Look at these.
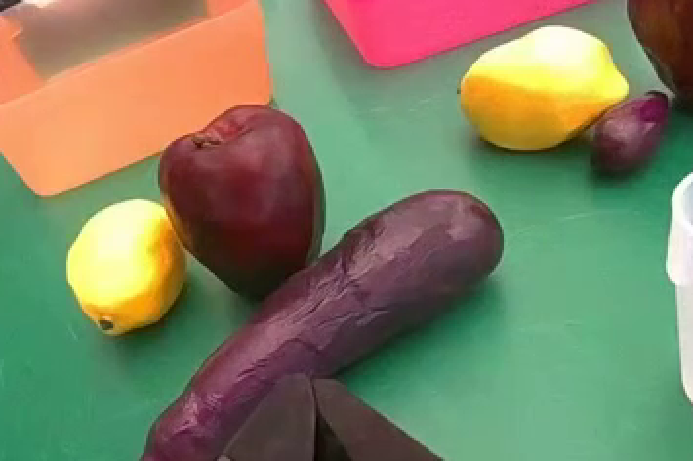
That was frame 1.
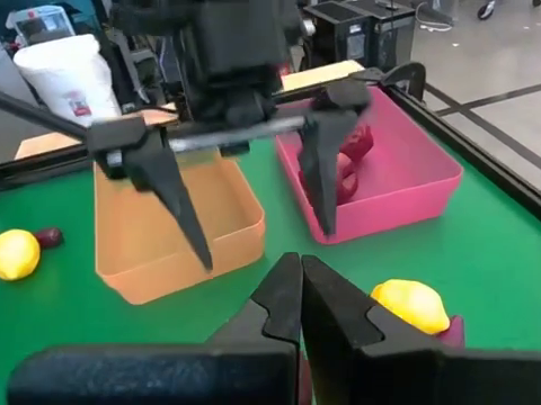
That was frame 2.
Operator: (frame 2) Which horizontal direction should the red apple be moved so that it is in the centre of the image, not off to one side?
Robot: left
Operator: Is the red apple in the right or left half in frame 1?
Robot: left
